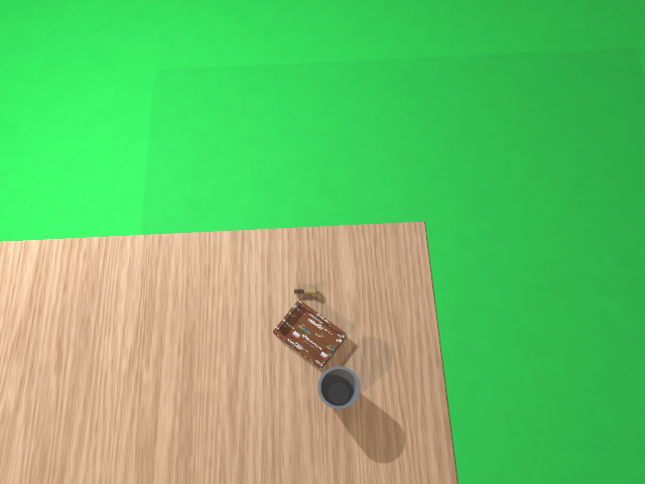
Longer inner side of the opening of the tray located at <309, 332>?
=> 7.9 centimetres
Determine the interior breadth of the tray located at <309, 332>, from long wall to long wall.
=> 5.2 centimetres
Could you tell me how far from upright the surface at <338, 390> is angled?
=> 90 deg
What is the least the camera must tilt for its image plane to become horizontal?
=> 24 deg
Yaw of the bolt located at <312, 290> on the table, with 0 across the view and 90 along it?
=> 0 deg
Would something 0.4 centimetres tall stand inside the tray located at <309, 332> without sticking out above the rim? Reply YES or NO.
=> YES
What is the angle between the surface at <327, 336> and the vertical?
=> 90 deg
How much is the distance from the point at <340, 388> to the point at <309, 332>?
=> 9.2 centimetres
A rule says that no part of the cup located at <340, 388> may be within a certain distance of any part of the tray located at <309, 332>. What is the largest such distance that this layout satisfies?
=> 1.9 centimetres
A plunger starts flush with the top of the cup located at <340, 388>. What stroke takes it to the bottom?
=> 4.3 centimetres
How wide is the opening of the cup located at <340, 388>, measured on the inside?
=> 4.9 centimetres
